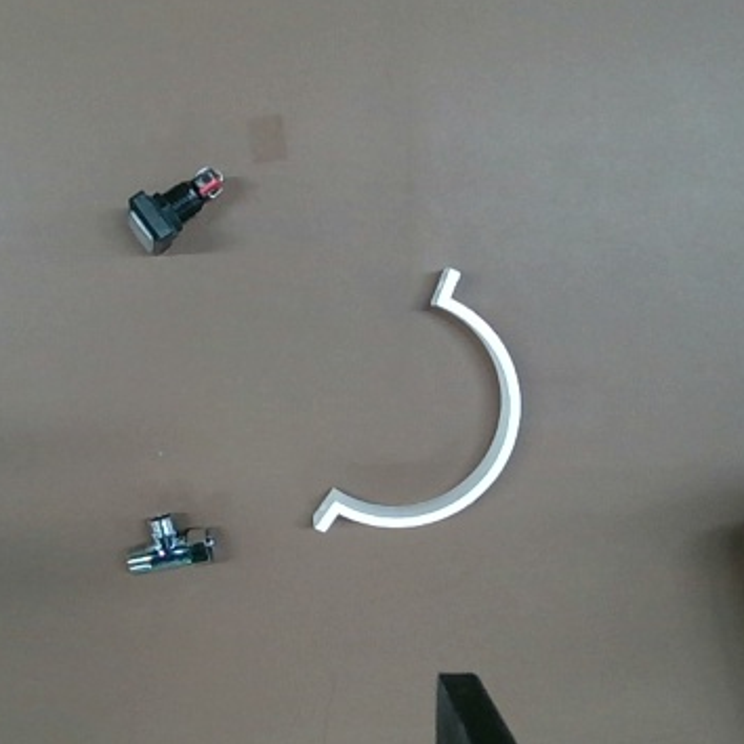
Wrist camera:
1. Would the gripper still be short of the curved white strip after advancing 60 cm in the direction it points?
no
2. How far must the arm move sideways so the gripper is aligned with the curved white strip in cm? No need to be exact.
right by 7 cm
